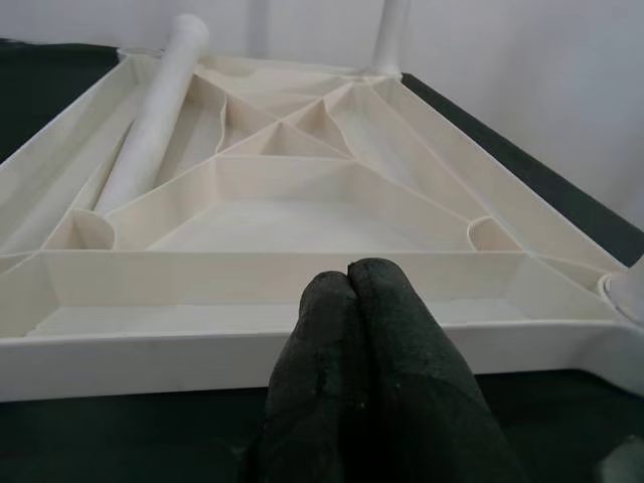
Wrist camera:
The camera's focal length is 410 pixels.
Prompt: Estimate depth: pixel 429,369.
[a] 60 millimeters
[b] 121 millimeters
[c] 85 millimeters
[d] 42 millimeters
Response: a

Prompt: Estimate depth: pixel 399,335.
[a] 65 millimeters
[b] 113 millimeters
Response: a

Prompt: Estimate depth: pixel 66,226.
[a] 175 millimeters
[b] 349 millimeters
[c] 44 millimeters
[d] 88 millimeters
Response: a

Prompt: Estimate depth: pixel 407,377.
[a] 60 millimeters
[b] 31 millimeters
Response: a

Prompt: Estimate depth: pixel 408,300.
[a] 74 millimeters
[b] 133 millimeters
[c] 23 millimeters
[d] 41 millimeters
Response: a

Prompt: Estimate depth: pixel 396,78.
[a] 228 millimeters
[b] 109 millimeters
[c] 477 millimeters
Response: c

